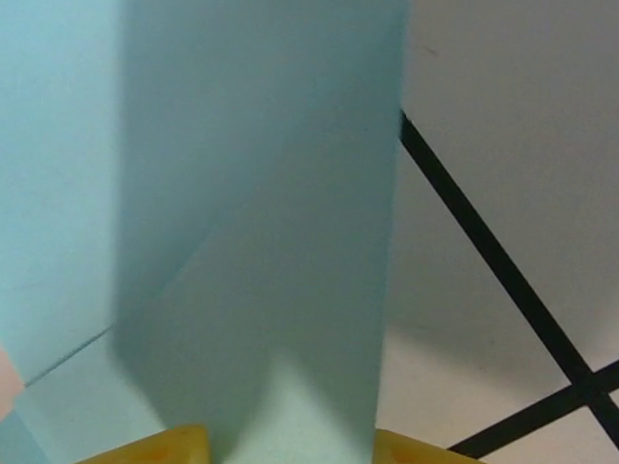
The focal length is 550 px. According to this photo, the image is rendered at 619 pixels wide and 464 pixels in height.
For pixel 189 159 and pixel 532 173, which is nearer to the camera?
pixel 532 173

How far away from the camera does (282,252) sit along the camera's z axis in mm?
118

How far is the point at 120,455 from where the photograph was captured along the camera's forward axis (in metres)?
0.076

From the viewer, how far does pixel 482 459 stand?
0.099m

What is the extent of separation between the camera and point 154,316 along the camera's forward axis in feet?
0.410

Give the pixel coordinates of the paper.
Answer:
(177, 129)

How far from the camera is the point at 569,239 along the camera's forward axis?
10.1 centimetres

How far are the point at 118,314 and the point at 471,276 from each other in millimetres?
81

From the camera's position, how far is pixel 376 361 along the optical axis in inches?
4.30

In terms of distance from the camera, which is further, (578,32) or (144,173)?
(144,173)

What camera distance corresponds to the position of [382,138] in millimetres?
117

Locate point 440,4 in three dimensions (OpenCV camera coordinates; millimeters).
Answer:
(27, -47, 118)

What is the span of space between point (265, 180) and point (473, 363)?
57 mm

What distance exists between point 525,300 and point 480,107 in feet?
0.127

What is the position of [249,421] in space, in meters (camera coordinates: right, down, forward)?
(-0.013, 0.040, 0.113)

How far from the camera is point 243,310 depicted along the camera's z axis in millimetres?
117

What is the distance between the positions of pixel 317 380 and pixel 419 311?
0.025 meters
